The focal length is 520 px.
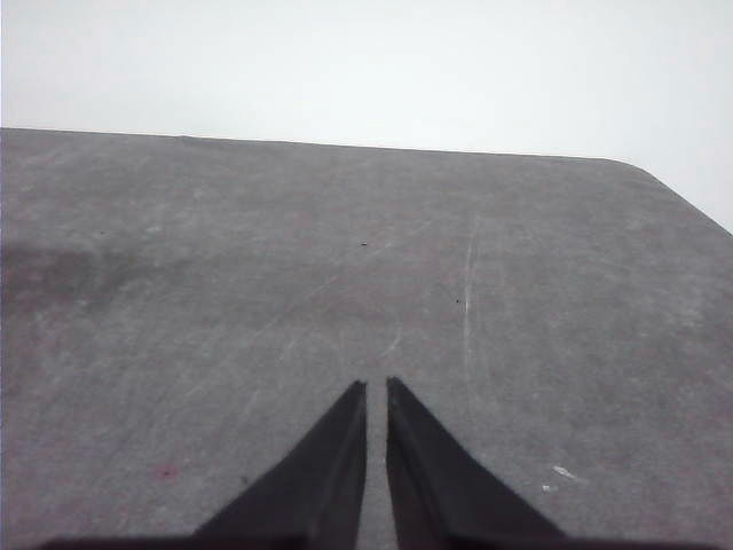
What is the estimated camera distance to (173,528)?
0.732 feet

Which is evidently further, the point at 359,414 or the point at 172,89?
the point at 172,89

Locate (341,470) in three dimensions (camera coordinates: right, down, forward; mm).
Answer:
(-6, 32, 83)

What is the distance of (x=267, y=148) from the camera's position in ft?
2.223

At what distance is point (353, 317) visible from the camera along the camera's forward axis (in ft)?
1.191

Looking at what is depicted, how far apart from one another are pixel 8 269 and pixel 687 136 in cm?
77.6

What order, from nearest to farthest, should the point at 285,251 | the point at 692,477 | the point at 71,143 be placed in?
the point at 692,477 < the point at 285,251 < the point at 71,143

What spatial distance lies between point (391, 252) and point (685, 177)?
1.676 feet

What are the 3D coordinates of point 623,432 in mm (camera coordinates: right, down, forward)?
(136, 87, 286)

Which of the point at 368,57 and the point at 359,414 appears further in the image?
the point at 368,57

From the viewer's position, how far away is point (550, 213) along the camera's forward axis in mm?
544

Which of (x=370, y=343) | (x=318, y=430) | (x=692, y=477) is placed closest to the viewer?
(x=318, y=430)

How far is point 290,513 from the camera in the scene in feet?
0.235

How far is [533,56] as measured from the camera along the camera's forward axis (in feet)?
2.130

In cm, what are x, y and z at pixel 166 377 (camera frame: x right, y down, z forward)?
(-12.1, 6.0, 30.1)

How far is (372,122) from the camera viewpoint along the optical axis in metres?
0.693

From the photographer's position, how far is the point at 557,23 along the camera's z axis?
630 mm

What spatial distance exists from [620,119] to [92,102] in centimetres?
69.2

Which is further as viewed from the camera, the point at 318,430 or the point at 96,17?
the point at 96,17

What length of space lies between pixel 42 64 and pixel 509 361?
0.682 metres

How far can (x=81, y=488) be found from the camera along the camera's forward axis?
23.6 centimetres

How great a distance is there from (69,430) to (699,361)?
1.240 feet

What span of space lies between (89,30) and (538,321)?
63.2 centimetres
